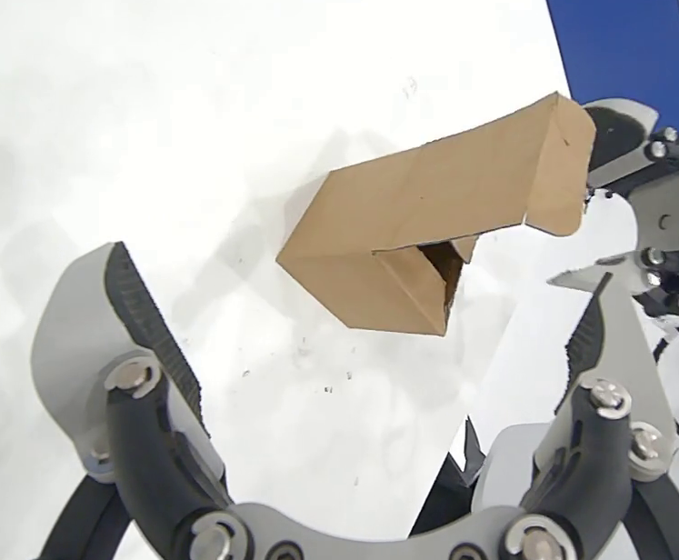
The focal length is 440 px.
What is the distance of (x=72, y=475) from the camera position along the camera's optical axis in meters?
0.195

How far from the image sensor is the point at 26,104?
0.182 meters

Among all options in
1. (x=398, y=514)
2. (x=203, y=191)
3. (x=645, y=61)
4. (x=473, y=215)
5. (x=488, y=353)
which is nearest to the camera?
(x=473, y=215)

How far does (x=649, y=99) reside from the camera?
1.018m

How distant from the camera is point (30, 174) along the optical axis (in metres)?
0.183

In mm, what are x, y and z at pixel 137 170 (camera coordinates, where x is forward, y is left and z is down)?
(214, 97, -53)

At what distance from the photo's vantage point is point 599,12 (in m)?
0.956

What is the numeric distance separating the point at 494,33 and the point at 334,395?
17.50 inches

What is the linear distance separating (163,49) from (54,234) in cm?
10.8

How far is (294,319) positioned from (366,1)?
0.253 metres

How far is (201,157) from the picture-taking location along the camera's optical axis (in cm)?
23.6

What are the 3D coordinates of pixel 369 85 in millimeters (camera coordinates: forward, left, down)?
(329, -23, -151)

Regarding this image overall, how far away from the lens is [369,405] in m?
0.325

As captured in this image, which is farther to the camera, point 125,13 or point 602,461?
point 125,13

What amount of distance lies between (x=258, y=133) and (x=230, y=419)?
0.544ft

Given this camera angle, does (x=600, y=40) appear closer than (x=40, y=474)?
No

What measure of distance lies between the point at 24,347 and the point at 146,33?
0.515ft

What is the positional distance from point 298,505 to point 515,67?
20.99 inches

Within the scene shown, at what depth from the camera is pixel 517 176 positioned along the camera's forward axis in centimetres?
16.4

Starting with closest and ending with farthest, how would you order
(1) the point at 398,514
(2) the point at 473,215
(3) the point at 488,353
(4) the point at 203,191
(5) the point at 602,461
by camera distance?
(5) the point at 602,461, (2) the point at 473,215, (4) the point at 203,191, (1) the point at 398,514, (3) the point at 488,353

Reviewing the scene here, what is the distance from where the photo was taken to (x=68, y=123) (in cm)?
19.3

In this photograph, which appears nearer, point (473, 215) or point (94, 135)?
point (473, 215)

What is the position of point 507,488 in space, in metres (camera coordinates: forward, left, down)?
(0.486, -0.191, 0.238)
